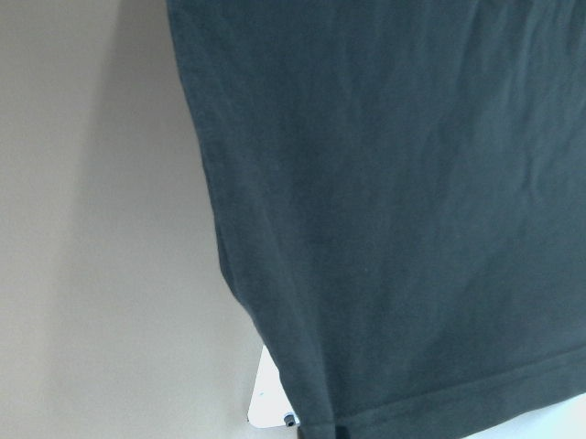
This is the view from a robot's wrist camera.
Operator: What's the depth to the spot at (x=80, y=317)? Round it.
Robot: Somewhere near 31 centimetres.
Operator: What's the distance from my viewpoint to the spot at (x=46, y=200)? Round it.
Robot: 27 centimetres.
Operator: If I'm looking through this camera, how far away is the spot at (x=55, y=355)? Round it.
Robot: Roughly 31 centimetres from the viewpoint.
Operator: Checking: how far is the spot at (x=54, y=97) from my camera right now? Round it.
Robot: Close to 25 centimetres.
Operator: how far away is the spot at (x=159, y=42) from the camera in this shot
Round it.
Robot: 25 centimetres, roughly.
Operator: depth of the spot at (x=126, y=258)
Round it.
Robot: 30 centimetres or so.
